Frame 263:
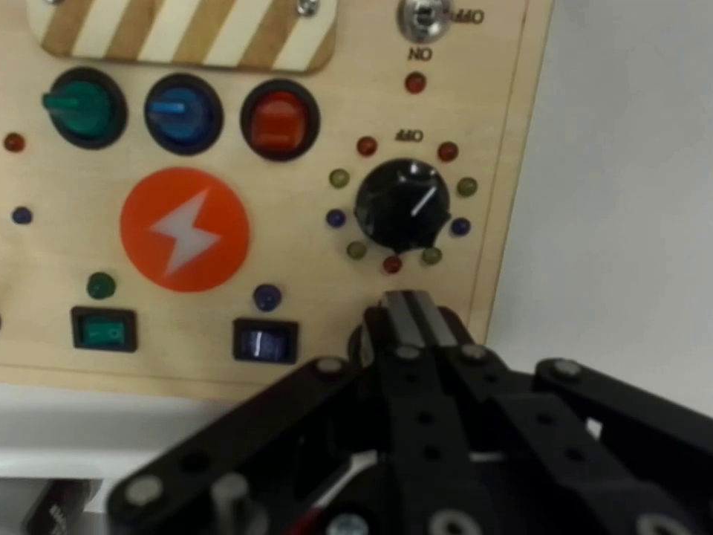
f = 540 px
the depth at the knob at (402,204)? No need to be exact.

About 0.15 m

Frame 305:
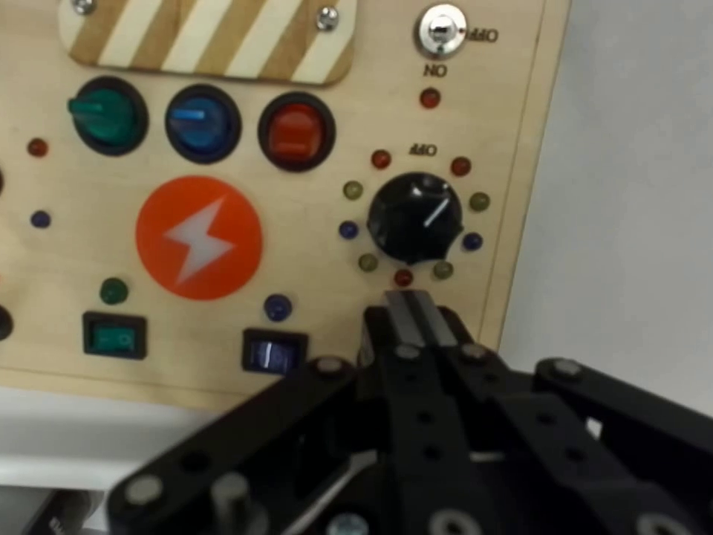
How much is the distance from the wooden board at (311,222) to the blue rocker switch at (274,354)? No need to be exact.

About 0.05 m

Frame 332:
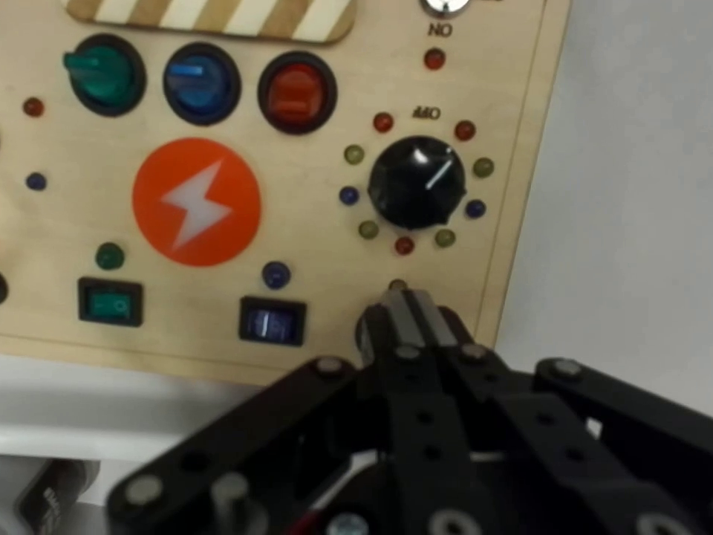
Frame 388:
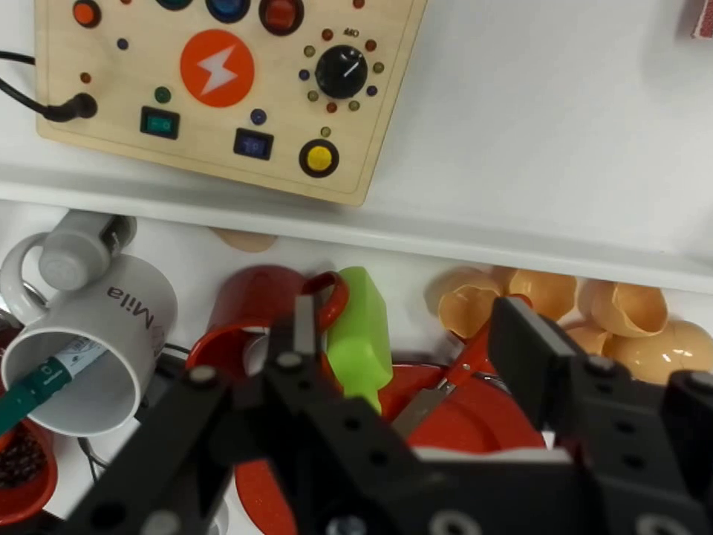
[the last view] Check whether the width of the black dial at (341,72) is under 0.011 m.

Nope

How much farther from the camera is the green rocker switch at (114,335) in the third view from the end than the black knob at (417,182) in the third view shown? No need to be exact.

0.03 m

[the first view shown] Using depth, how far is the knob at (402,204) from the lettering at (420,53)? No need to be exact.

About 0.04 m

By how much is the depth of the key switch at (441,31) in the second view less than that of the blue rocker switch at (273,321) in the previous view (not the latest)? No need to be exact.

0.03 m

